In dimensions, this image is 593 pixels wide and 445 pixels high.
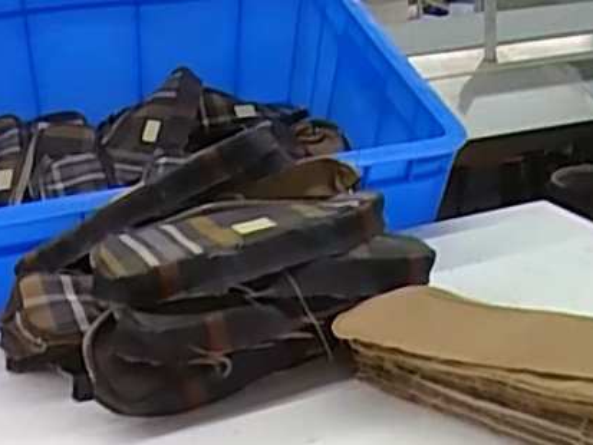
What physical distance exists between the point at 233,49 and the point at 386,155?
35.7 centimetres

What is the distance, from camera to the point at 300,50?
0.911 metres

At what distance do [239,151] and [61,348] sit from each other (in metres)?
0.171

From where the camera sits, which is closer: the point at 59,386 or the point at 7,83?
the point at 59,386

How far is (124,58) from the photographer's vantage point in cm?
91.3

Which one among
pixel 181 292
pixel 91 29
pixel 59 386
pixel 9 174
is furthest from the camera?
pixel 91 29

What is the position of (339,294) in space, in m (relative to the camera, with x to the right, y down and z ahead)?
(0.025, 0.042, 0.479)

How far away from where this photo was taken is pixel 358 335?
1.454 ft

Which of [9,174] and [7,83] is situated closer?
[9,174]

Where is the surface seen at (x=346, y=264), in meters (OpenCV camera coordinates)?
(0.030, 0.025, 0.491)

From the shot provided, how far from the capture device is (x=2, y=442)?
45.5 centimetres

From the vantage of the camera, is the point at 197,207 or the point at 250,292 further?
the point at 197,207

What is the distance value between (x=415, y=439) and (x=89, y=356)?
7.12 inches

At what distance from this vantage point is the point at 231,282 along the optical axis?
0.460 m

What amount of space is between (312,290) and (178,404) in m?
0.098

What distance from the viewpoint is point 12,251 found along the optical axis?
1.910 feet

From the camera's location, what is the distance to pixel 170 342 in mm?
441

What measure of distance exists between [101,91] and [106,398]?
1.891ft

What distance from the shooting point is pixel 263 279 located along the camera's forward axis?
1.531 ft

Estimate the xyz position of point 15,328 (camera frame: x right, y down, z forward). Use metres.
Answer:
(-0.167, 0.062, 0.490)

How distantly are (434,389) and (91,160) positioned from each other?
44.0cm

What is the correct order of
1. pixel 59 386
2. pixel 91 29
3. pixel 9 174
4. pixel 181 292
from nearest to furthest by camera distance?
pixel 181 292, pixel 59 386, pixel 9 174, pixel 91 29

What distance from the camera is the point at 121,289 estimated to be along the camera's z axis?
0.451 meters
